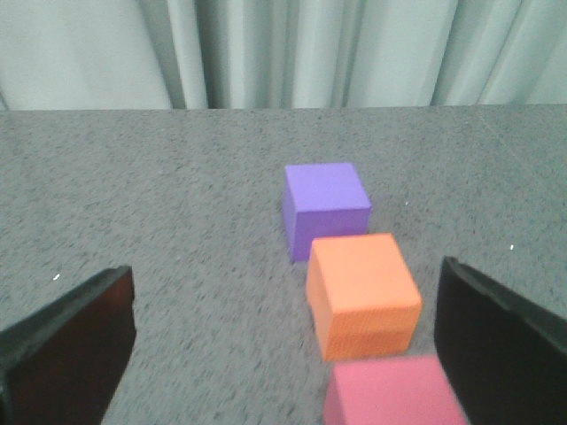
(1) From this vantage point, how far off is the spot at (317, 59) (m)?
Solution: Close to 0.543 metres.
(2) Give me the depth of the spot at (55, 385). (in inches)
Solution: It's 2.7 inches away.
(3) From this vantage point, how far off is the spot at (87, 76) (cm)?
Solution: 52.1 centimetres or so.
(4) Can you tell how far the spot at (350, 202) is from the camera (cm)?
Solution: I'd estimate 34.1 centimetres.
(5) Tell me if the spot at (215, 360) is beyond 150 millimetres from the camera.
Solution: yes
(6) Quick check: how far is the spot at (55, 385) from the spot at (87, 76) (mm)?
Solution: They're about 522 millimetres apart.
